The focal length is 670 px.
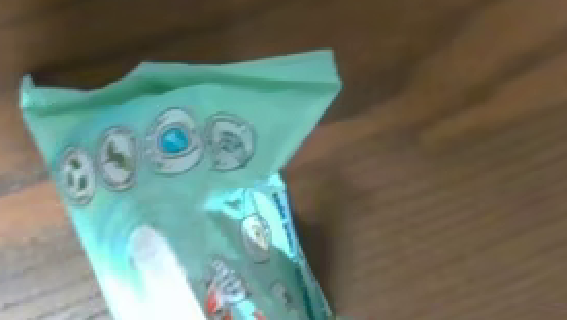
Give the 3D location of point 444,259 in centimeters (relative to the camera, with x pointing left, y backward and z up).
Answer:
(-4.8, -20.8, -3.0)

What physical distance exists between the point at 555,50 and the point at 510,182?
4.4 cm

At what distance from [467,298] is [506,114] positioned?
0.188 ft

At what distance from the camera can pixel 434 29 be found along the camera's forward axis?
205mm

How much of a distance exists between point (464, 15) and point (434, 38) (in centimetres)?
1.3

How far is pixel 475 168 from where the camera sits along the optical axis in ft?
0.69

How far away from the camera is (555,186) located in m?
0.22

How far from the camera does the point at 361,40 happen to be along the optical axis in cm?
19.9

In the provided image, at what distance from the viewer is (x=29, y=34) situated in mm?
172

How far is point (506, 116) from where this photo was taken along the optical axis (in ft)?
0.70

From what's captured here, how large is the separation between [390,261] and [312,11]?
0.08 m

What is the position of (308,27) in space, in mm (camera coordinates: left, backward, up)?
(-7, -194, 38)

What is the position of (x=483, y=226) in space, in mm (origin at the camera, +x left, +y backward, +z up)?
(-60, -211, -20)

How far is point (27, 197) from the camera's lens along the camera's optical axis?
0.17 metres

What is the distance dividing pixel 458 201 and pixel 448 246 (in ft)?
0.05

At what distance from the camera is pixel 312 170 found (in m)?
0.20

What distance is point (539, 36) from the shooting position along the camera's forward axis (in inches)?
8.49
